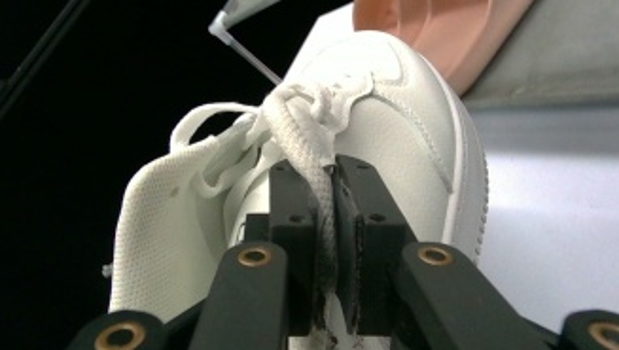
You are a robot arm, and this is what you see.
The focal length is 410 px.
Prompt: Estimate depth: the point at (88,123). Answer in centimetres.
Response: 110.7

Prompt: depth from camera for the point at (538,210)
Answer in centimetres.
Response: 29.4

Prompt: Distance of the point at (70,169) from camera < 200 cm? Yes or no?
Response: yes

